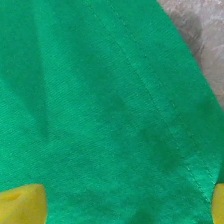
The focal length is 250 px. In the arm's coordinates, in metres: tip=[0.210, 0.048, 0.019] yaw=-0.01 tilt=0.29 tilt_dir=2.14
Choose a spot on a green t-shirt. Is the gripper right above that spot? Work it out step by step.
Green t-shirt: pixel (50, 78)
Spot straight below the gripper: (132, 187)
Error right in the image ≈ -0.031 m
Error up in the image ≈ 0.043 m
Image right, in the arm's axes = (cos(yaw), sin(yaw)) = (cos(-0.01), sin(-0.01)) = (1.000, -0.010)
Image up, in the arm's axes = (-sin(yaw), cos(yaw)) = (0.010, 1.000)
Move = error right × image right + error up × image up = -0.031 × (1.000, -0.010) + 0.043 × (0.010, 1.000) = (-0.031, 0.043) m
New position = tip + move = (0.210, 0.048) + (-0.031, 0.043) = (0.179, 0.091) m
Distance to move = √((-0.031)² + 0.043²) = 0.053 m
Lined up (within 0.02 m)? 0.053 ≥ 0.02, so no
